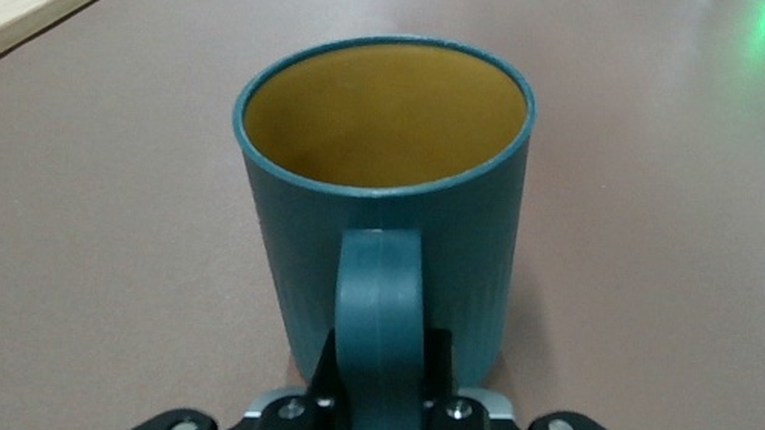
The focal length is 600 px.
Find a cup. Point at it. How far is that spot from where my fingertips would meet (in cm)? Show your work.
Where the fingertips would meet: pixel (388, 363), depth ≈ 16.4 cm
Cup: pixel (384, 143), depth ≈ 19.9 cm
Ahead = object depth - fingertip depth = 19.9 - 16.4 = 3.5 cm
Right of the fingertips ≈ -0.3 cm
Down from the fingertips ≈ -6.1 cm
Straight-line distance = √(ahead² + right² + down²) = √(3.5² + (-0.3)² + (-6.1)²) = 7.0 cm
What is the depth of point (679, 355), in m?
0.223
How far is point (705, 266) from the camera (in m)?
0.270
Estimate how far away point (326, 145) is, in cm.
19.0
